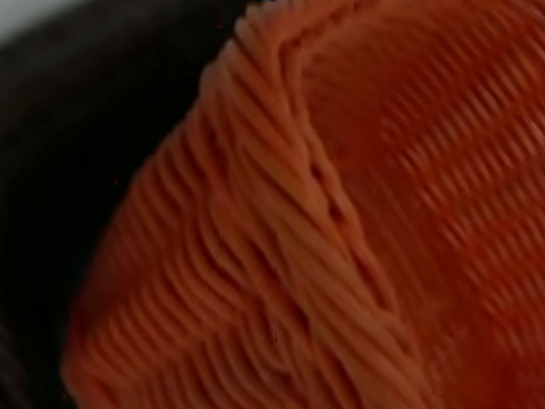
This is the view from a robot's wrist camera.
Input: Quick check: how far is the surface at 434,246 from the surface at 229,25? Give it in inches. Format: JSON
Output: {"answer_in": 6}
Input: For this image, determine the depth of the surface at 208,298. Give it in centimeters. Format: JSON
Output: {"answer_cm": 20}
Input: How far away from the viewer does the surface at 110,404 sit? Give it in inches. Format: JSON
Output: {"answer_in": 9}
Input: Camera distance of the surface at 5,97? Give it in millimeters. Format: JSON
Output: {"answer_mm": 206}
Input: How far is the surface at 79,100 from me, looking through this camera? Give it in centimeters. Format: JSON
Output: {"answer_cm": 22}
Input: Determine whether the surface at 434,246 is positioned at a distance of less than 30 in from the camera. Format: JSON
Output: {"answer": true}
